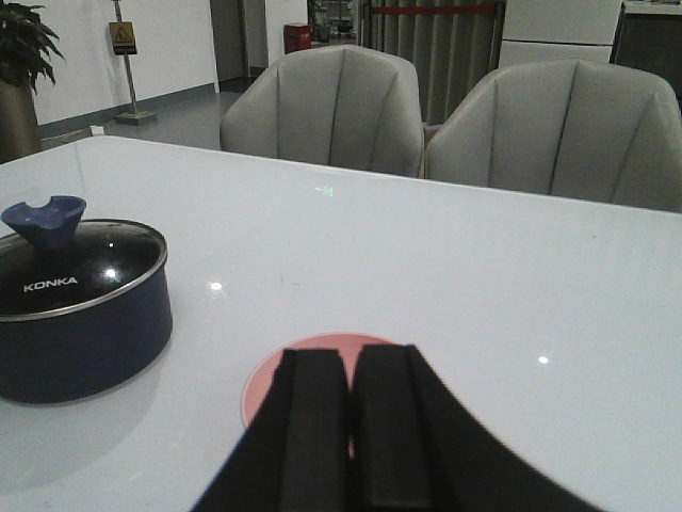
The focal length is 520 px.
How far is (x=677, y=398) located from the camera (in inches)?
16.95

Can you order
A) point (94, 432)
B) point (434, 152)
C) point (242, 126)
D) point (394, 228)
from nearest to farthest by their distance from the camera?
point (94, 432) < point (394, 228) < point (434, 152) < point (242, 126)

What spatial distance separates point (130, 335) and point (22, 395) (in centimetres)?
9.1

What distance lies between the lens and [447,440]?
7.8 cm

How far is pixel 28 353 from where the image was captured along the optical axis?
0.39 metres

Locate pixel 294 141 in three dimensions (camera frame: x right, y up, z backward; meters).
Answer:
(-0.104, 0.245, -1.257)

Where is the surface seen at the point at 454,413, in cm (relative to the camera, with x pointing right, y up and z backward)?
(1.9, -2.8, -8.7)

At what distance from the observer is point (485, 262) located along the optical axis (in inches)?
25.00

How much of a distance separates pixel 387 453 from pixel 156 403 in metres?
0.38

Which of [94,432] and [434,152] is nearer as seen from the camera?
[94,432]

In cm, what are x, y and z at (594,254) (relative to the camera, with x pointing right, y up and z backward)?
(31.7, -1.3, -65.4)

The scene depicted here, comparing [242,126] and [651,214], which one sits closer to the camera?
[651,214]

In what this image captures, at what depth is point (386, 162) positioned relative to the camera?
3.735 ft

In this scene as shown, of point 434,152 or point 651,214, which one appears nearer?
point 651,214

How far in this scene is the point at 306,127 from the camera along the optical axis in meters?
1.25

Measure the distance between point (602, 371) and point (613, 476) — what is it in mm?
116

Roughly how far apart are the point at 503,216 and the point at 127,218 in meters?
0.54

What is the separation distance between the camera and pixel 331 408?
0.296 feet

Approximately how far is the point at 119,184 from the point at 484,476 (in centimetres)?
90.5

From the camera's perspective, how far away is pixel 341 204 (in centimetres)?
80.4

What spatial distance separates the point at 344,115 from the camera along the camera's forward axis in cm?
122.2

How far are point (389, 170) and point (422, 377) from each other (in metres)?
1.05

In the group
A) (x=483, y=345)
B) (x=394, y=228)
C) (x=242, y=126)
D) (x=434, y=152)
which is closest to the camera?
(x=483, y=345)
